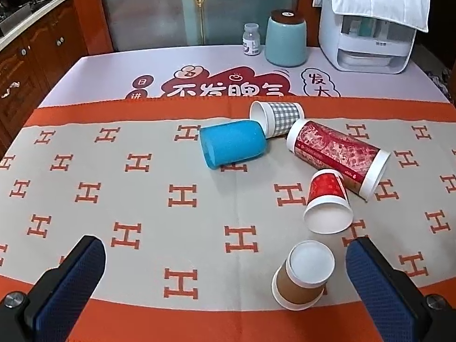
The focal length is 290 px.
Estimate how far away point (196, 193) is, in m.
0.476
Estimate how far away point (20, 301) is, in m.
0.065
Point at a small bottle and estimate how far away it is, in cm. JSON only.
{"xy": [252, 40], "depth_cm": 77.0}
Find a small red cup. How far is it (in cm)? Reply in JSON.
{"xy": [328, 200], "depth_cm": 37.2}
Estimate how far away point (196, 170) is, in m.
0.511
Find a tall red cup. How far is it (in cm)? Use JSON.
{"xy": [338, 155], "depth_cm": 43.2}
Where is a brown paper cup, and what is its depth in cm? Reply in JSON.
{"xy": [301, 278], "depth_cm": 28.9}
